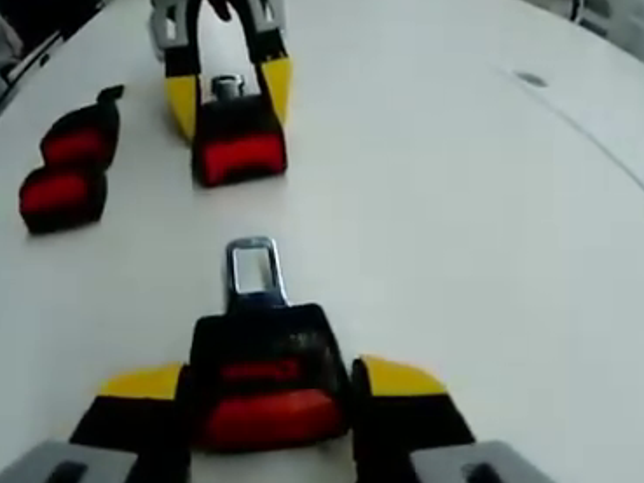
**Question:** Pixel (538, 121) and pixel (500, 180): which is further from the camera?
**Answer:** Pixel (538, 121).

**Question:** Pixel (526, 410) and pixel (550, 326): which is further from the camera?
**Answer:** Pixel (550, 326).

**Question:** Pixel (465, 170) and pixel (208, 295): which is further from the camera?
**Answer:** Pixel (465, 170).

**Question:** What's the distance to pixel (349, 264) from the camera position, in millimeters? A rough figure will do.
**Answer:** 170 mm.

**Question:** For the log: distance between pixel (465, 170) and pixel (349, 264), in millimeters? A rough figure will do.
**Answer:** 110 mm.

